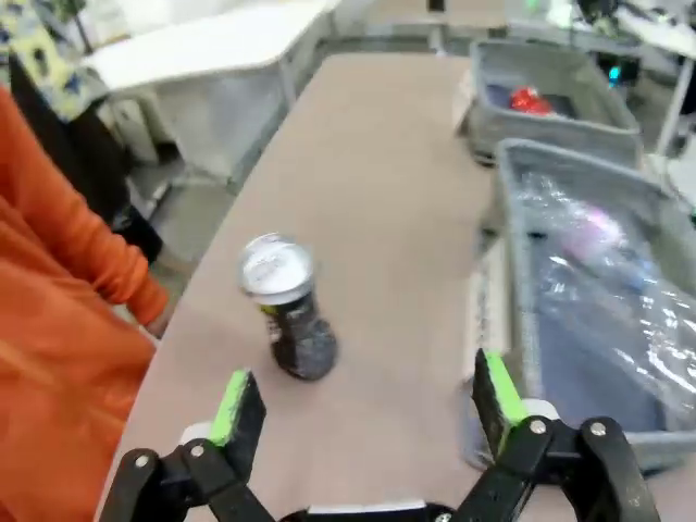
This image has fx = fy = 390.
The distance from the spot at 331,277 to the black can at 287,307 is 154 mm.
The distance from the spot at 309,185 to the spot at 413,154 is 149 mm.
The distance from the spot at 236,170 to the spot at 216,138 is 243 mm.
